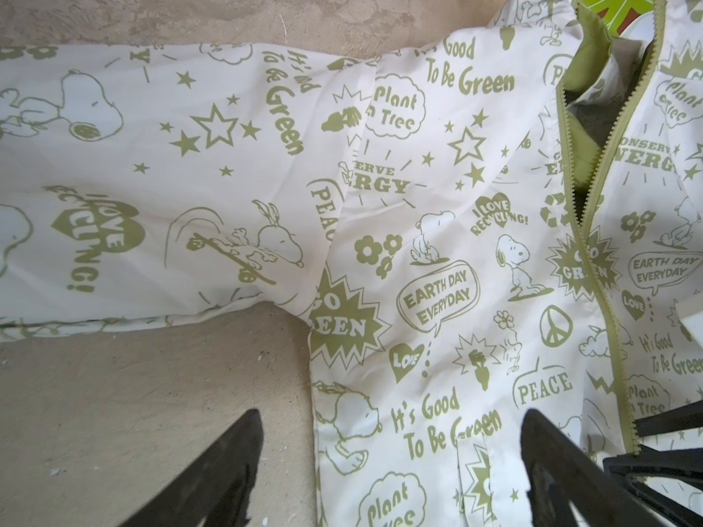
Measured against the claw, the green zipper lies right.
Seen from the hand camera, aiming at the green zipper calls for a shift up.
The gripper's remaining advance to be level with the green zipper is 19.3 cm.
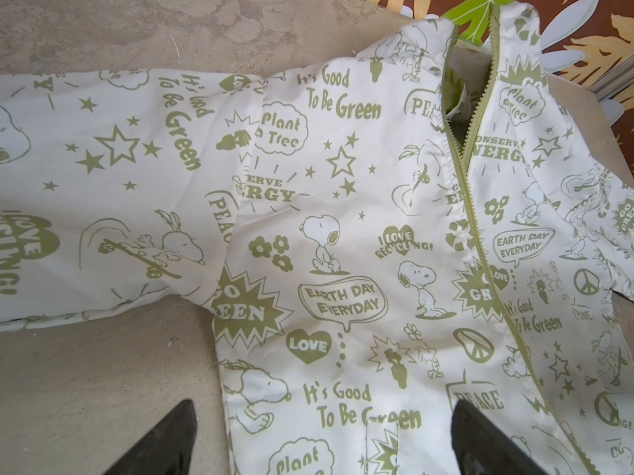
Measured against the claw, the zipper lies right.
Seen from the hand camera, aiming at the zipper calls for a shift up.
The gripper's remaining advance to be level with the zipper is 22.2 cm.
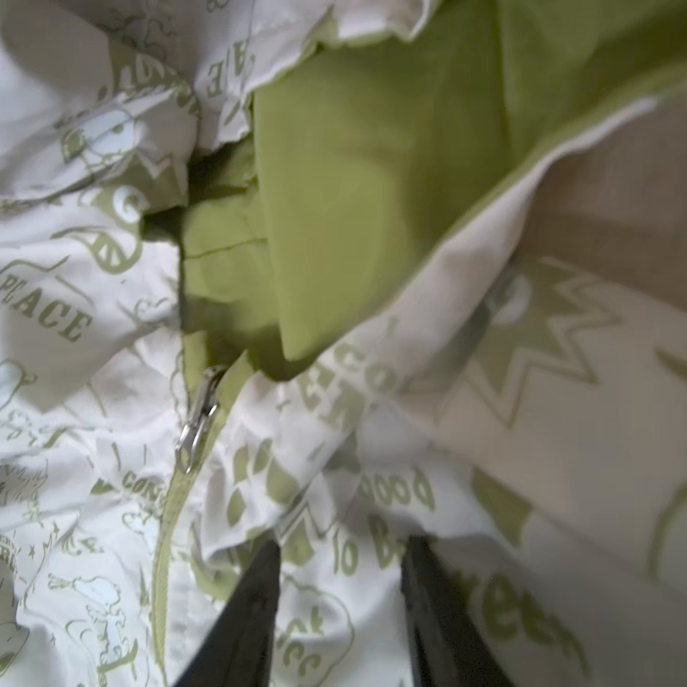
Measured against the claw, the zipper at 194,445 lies left.
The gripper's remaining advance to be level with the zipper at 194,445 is 3.2 cm.
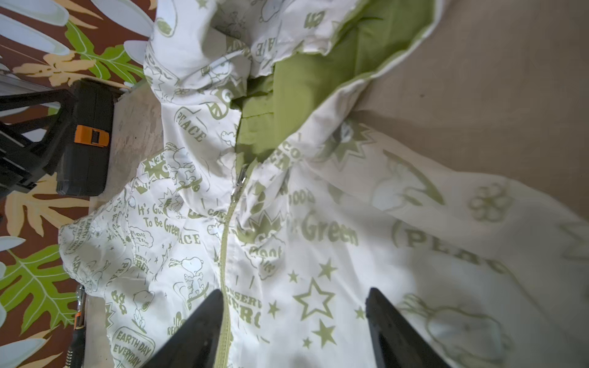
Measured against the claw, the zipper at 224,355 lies left.
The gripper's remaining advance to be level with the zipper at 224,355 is 3.7 cm.
